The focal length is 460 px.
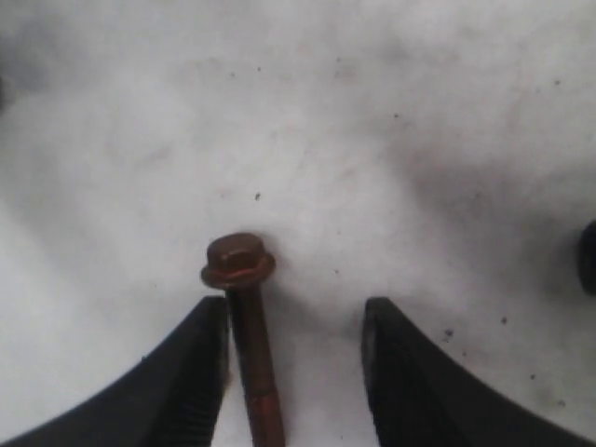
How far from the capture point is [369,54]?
11.6 cm

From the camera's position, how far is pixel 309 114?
0.402ft

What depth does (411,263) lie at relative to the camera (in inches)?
4.99

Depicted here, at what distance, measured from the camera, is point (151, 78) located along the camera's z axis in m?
0.129

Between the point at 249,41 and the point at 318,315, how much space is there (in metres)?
0.080

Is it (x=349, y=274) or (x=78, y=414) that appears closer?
(x=78, y=414)

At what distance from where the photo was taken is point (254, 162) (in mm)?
129

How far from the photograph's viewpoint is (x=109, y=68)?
13.1cm

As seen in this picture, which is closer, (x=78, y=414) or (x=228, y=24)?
(x=78, y=414)

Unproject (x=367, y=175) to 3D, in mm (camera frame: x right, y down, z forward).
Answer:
(18, -7, 123)

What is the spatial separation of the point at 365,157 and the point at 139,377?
0.248 ft

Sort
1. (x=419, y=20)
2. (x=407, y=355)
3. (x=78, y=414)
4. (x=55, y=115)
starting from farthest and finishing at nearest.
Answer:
(x=55, y=115), (x=419, y=20), (x=407, y=355), (x=78, y=414)

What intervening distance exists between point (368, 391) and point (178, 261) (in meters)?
0.068

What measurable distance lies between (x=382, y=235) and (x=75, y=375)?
0.119 metres

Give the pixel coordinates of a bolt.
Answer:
(244, 308)

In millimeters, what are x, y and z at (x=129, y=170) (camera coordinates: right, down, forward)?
(-51, -10, 138)

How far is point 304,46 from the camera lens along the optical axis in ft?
0.389

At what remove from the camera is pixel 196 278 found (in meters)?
0.142
